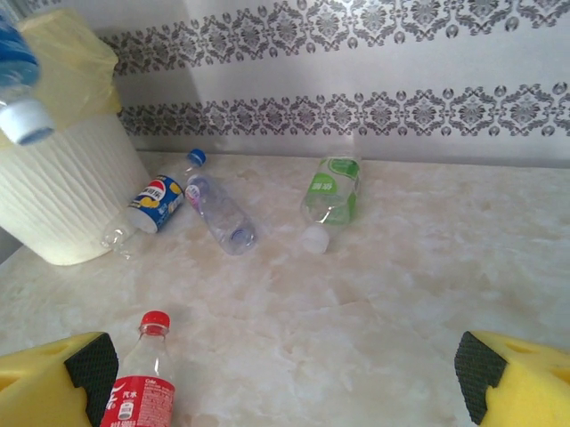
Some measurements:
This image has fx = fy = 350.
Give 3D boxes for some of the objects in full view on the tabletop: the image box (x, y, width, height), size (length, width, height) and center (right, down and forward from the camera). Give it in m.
1. green label plastic bottle: [301, 157, 60, 97]; [0.142, 0.055, 0.058]; [0.061, -0.006, 0.454] m

